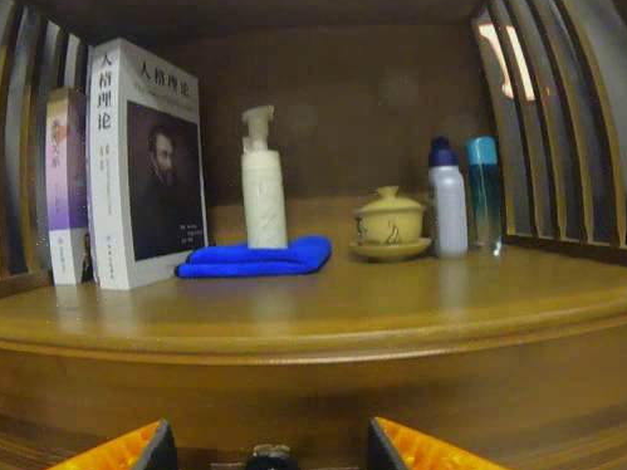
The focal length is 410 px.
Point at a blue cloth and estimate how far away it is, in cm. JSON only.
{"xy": [221, 259], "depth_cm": 39.8}
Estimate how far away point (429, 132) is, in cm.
50.7
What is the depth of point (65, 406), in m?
0.199
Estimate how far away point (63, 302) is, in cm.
29.8
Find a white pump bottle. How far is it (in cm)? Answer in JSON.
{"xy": [260, 158], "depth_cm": 43.4}
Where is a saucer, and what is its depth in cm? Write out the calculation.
Position in the image: (405, 250)
Opposite edges: (354, 252), (428, 247)
Size in pixels = √((428 − 354)² + (252 − 247)²) = 74 px
True size ≈ 7.7 cm
Depth = focal length × true size / size in pixels = 410 × 7.7 / 74 = 42.7 cm
